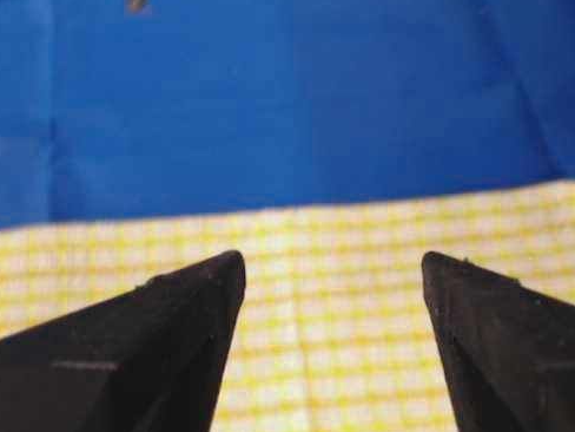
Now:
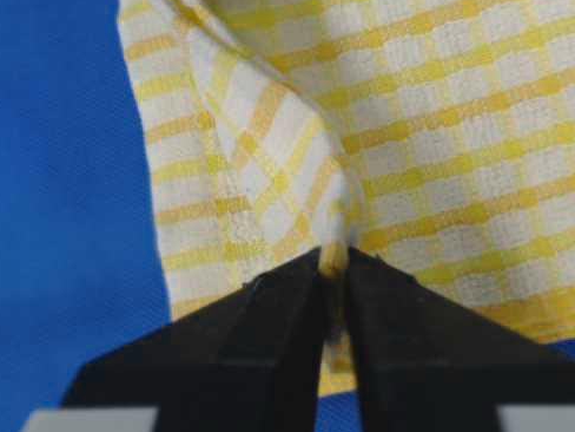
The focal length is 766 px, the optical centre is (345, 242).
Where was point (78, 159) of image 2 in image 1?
out of view
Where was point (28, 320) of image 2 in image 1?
out of view
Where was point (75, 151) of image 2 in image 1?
out of view
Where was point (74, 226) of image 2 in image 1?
out of view
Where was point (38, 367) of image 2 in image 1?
out of view
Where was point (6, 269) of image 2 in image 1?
out of view
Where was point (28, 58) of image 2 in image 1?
out of view
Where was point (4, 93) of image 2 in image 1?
out of view
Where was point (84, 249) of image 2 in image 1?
out of view
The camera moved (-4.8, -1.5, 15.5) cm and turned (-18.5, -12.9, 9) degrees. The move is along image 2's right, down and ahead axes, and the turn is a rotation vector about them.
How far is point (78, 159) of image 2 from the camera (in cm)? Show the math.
In image 1: out of view, so can't triangulate
Estimated depth ≈ 23.2 cm
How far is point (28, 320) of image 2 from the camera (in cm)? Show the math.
In image 1: out of view, so can't triangulate
Estimated depth ≈ 22.4 cm
